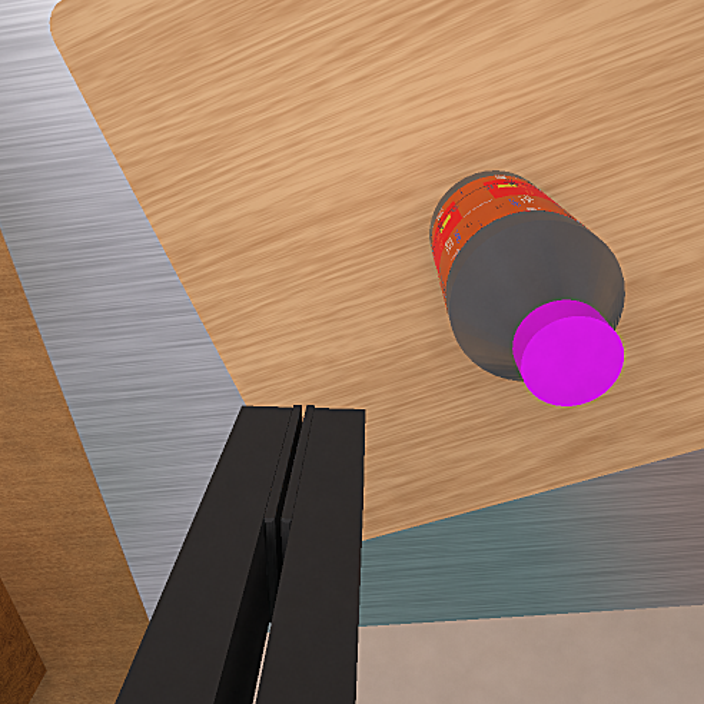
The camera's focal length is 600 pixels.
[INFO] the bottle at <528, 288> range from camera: 193 mm.
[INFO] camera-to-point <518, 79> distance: 282 mm.
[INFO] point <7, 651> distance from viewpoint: 1560 mm.
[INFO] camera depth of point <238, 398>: 366 mm.
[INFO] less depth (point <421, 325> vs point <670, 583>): Point <421, 325>.
